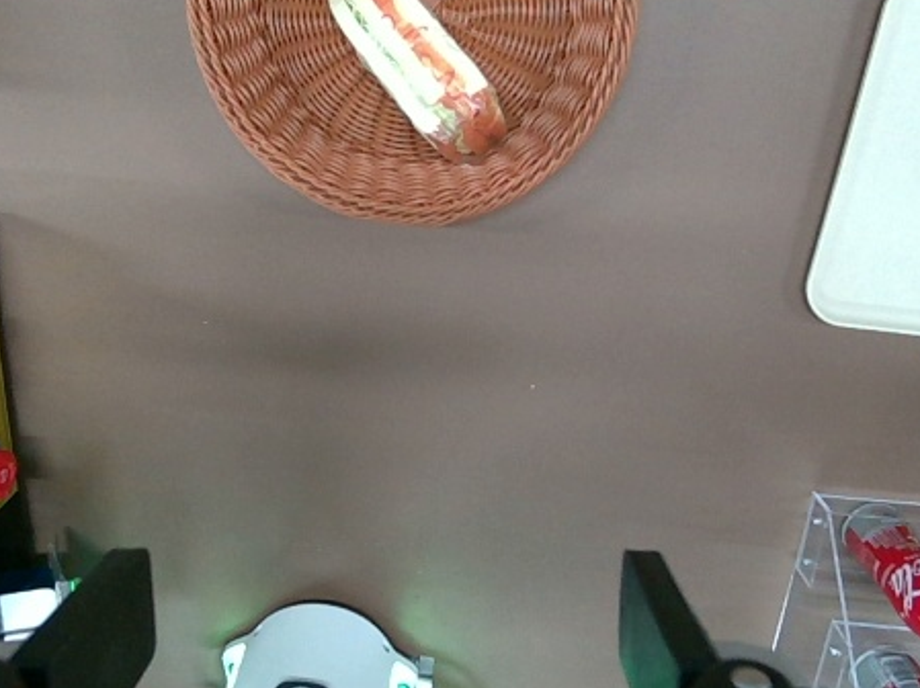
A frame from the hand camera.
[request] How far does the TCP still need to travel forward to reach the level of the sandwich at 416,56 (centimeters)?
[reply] 34.2 centimeters
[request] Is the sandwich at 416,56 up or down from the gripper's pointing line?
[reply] up
